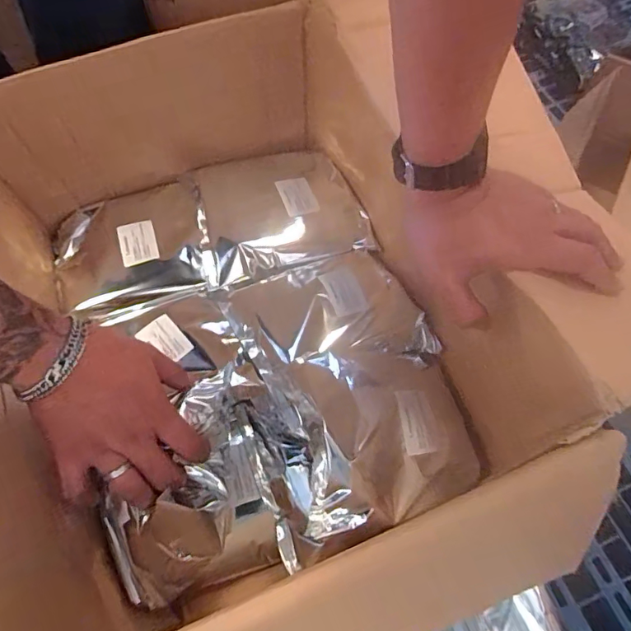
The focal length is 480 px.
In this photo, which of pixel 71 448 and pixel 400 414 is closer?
pixel 71 448

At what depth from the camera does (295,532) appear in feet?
1.532

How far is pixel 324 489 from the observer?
0.390 metres

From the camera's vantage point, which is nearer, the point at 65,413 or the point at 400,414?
the point at 65,413

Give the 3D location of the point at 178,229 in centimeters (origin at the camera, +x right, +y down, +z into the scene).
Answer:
(-16.7, -10.5, 58.0)

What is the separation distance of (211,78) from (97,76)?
0.115 metres

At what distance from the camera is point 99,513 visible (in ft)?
1.379

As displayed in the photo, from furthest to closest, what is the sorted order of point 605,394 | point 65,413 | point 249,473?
point 249,473 → point 65,413 → point 605,394

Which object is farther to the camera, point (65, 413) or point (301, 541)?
point (301, 541)

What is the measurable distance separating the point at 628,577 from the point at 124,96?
738mm

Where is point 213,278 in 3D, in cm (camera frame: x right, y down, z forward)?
(-11.6, -4.3, 54.4)

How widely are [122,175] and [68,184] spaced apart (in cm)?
6.0

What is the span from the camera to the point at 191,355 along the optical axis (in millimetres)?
492

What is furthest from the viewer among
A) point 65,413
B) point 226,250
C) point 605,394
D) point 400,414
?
point 226,250

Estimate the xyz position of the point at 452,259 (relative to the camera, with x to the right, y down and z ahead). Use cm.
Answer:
(9.7, -4.0, 33.8)

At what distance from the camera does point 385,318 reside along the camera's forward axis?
1.776 feet

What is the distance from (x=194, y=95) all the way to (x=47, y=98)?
0.148 metres

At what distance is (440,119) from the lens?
0.943 ft

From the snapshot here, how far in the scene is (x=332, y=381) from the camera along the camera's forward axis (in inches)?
17.75

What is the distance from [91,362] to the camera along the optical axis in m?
0.353

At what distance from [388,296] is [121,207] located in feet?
1.136

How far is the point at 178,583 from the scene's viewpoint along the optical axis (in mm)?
418

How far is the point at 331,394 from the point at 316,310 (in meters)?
0.109
